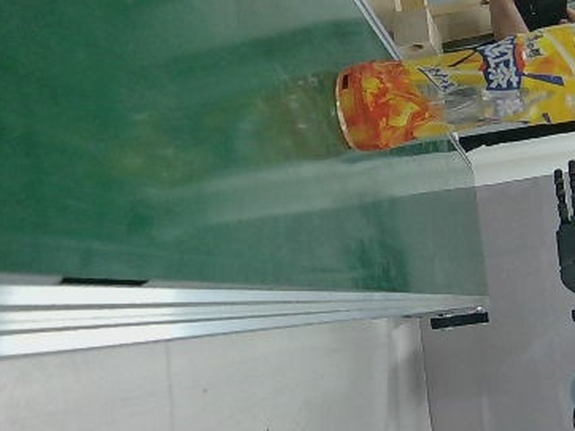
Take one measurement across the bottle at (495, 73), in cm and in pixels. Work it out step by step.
Real span ~ 5.9 cm
Edges: (490, 44), (504, 122)
Span in the image = sqrt((504 - 490)**2 + (122 - 44)**2) = 79 px
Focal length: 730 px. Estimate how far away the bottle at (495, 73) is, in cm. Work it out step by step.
Distance = focal length * real span / span in the image = 730 * 5.9 / 79 = 54.5 cm
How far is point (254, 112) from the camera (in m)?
0.360
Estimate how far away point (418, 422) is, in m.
1.616
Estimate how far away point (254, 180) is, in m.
0.350
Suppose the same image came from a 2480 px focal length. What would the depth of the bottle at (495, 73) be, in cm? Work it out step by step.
Distance = focal length * real span / span in the image = 2480 * 5.9 / 79 = 185.2 cm
